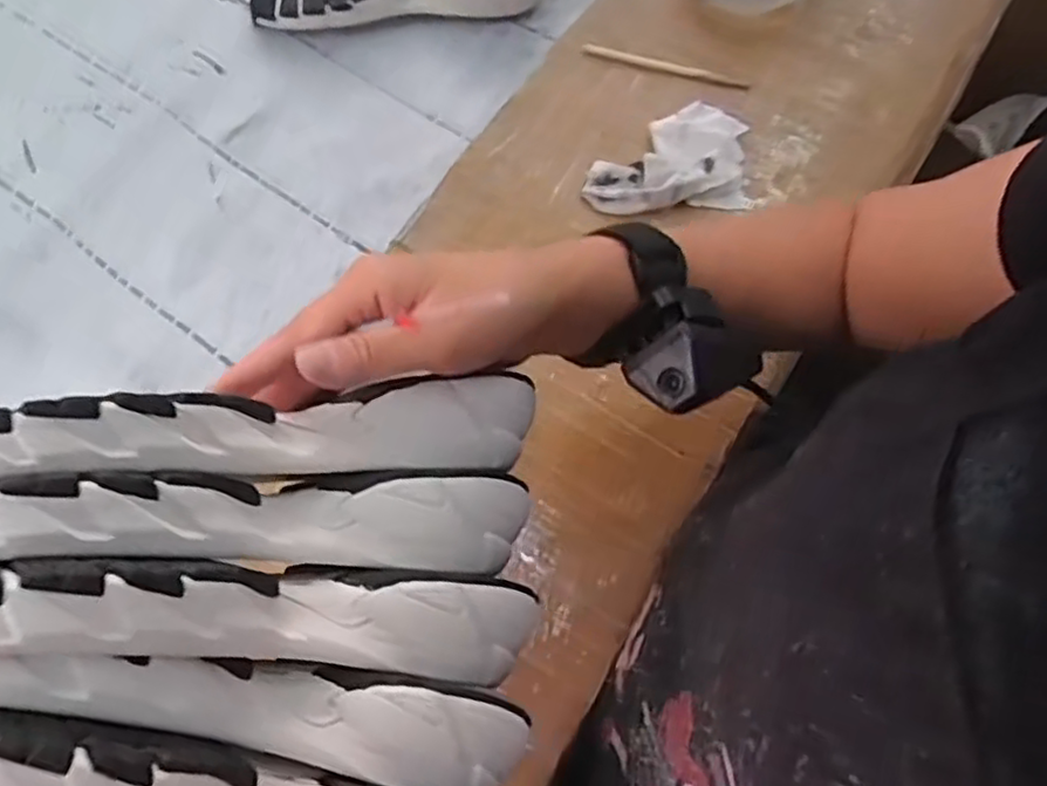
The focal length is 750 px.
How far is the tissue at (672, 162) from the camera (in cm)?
53.5
